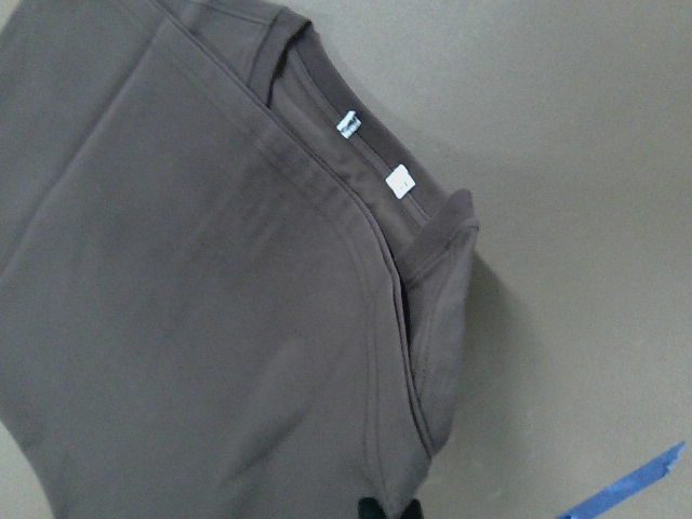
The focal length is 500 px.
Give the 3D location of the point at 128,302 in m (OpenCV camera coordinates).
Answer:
(-0.151, 0.030, 0.343)

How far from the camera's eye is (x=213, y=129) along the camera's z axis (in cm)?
32.6

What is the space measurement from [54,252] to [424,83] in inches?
11.41

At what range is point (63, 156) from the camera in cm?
36.4

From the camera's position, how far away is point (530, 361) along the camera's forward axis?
0.913 feet

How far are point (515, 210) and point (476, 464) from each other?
0.148 metres

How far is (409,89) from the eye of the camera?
0.291m

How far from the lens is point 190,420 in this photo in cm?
32.9

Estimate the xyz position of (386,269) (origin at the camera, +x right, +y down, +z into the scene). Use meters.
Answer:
(0.022, 0.007, 0.278)

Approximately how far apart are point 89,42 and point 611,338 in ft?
1.269

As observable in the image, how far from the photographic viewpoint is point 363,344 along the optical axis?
28.4 centimetres

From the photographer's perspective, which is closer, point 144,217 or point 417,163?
point 417,163

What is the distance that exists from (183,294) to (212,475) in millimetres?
120

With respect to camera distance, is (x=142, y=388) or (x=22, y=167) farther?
(x=22, y=167)

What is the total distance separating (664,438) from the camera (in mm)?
260

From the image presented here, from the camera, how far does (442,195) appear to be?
283 mm

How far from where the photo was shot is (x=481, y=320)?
11.22 inches

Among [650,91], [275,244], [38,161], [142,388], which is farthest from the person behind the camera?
[38,161]

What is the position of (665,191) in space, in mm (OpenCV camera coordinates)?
(163, -34, 256)

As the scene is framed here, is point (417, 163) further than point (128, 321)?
No

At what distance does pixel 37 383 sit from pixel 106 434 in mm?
73

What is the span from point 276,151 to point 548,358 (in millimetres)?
200

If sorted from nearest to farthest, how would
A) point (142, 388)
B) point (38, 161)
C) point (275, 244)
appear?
point (275, 244) → point (142, 388) → point (38, 161)
